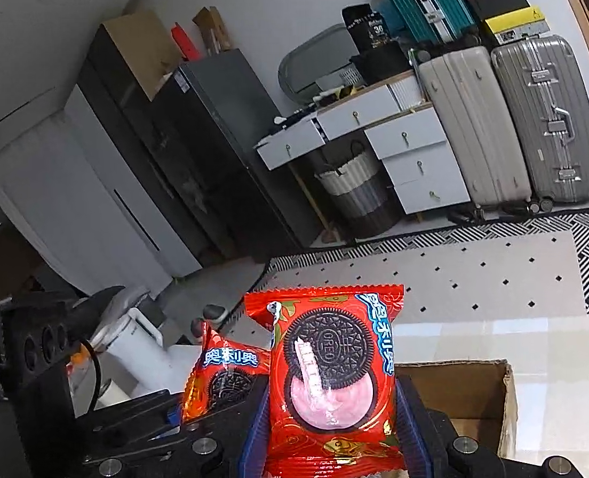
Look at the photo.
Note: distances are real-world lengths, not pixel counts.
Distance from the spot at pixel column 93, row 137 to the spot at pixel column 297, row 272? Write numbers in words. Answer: Two hundred sixty centimetres.
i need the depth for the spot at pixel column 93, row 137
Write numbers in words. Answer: Two hundred eighty-one centimetres.
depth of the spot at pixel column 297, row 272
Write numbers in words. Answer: Two hundred seven centimetres.
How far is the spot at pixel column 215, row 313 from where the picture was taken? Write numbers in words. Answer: Two hundred fifteen centimetres.
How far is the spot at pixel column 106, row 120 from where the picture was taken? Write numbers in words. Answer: Two hundred fifty-six centimetres.
